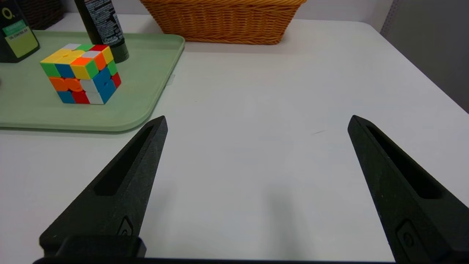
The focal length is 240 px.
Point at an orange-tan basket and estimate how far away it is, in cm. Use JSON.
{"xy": [223, 19], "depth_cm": 40.7}
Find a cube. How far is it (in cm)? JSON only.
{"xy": [81, 73], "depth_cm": 26.6}
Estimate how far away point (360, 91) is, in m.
0.331
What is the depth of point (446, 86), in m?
0.698
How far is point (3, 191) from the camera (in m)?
0.207
